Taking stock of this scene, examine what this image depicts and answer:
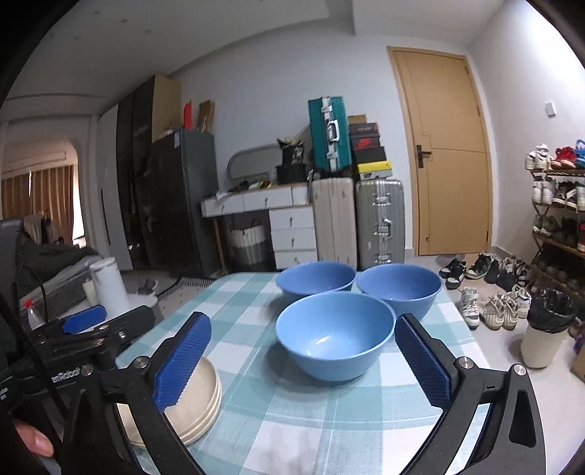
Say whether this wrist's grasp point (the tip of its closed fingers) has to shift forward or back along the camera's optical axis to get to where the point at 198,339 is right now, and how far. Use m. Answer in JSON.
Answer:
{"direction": "back", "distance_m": 0.036}

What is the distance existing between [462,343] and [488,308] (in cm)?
90.8

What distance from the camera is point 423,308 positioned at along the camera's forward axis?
0.334 m

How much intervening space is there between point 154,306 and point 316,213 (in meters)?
1.202

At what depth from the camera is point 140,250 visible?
2.171 metres

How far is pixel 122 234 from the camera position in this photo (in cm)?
212.0

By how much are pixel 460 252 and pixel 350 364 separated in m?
2.211

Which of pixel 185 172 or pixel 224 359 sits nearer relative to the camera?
pixel 224 359

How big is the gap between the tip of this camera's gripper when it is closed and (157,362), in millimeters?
86

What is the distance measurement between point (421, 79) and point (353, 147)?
3.761ft

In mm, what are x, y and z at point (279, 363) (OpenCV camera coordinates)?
(-38, 180, 336)

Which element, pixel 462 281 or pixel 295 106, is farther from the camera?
pixel 295 106

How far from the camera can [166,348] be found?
2.90 inches

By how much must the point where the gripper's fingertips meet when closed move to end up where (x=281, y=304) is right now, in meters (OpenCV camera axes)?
(-0.052, 0.086, 0.401)

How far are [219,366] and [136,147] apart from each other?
2608 millimetres

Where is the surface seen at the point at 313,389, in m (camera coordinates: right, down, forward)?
(0.016, 0.192, 0.276)

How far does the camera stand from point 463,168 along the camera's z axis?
5.278 ft

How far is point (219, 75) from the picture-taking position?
181.0 centimetres

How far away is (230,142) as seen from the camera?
2022mm

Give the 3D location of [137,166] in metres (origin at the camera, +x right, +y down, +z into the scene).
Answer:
(-1.805, -0.954, 1.828)

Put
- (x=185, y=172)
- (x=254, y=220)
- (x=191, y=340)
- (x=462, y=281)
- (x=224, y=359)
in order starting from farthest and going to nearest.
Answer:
(x=254, y=220) > (x=185, y=172) > (x=462, y=281) > (x=224, y=359) > (x=191, y=340)

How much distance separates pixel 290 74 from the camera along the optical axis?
1.691 m

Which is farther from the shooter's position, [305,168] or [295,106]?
[295,106]

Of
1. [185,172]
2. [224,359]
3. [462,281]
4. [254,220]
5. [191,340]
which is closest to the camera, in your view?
[191,340]

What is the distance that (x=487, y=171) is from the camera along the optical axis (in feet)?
5.042

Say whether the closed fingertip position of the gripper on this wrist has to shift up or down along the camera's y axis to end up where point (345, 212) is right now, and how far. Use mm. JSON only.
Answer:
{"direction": "up", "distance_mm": 319}

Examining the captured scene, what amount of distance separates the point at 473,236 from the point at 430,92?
1.474 metres
